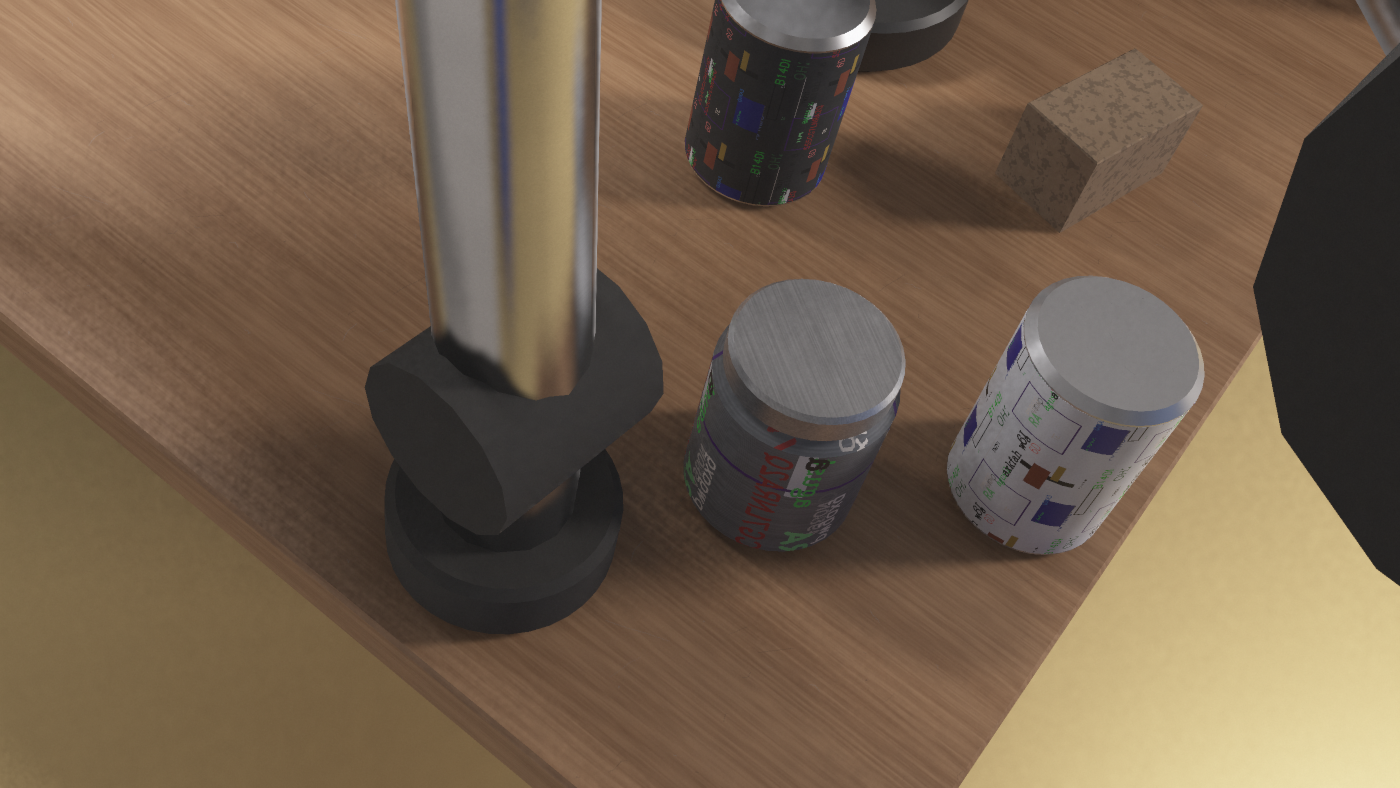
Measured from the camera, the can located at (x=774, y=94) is 66.6 centimetres away.
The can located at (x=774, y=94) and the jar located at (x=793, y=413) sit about 19.4 centimetres from each other.
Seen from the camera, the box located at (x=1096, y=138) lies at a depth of 72.4 centimetres.
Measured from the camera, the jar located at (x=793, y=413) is 53.8 centimetres away.
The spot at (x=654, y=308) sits 68.3 centimetres from the camera.
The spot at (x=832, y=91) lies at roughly 67.3 centimetres from the camera.
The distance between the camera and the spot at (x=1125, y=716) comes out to 160.8 centimetres.
